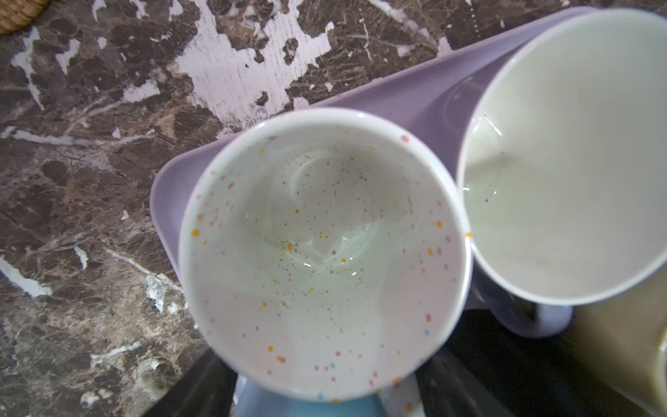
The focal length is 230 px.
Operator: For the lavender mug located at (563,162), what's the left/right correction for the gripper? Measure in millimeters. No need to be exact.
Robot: Right: 120 millimetres
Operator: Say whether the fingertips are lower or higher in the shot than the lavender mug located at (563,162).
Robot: Lower
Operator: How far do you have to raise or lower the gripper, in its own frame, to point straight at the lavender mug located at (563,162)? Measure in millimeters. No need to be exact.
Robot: Up: 55 millimetres
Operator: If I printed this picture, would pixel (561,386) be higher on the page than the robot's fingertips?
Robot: No
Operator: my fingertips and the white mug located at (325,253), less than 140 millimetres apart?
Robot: Yes
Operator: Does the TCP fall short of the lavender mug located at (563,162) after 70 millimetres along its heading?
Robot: No
